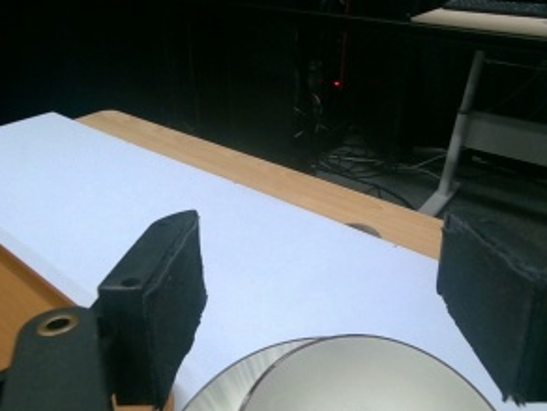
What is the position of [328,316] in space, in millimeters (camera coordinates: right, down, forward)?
(42, 84, 307)

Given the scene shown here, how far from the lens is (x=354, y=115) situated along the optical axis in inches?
78.28

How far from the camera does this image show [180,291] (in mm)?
83

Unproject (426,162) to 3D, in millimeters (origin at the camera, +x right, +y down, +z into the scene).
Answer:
(717, -202, 1893)

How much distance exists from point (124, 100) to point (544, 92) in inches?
61.45

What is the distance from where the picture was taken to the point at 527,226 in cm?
152.0

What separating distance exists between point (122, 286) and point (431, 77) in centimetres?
196.7

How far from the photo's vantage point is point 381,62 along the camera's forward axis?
1727mm

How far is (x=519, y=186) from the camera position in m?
1.78

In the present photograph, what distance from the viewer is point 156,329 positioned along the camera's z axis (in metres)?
0.07

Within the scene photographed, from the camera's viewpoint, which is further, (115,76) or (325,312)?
(115,76)

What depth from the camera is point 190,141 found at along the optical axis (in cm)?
62.5

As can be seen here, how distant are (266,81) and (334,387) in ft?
5.03

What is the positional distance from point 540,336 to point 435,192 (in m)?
1.75

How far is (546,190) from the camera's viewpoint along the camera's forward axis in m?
1.76

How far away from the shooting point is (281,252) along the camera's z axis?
37.2 cm

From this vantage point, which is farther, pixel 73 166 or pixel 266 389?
pixel 73 166

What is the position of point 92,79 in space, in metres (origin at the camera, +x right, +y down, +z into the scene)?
(-0.557, -0.388, 1.273)

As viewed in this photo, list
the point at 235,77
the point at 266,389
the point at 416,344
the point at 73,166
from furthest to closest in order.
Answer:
the point at 235,77
the point at 73,166
the point at 416,344
the point at 266,389

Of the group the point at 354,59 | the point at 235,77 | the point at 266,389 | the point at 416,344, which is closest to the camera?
the point at 266,389

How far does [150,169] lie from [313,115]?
1475mm

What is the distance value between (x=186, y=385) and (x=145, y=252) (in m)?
0.21

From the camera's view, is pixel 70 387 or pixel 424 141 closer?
pixel 70 387
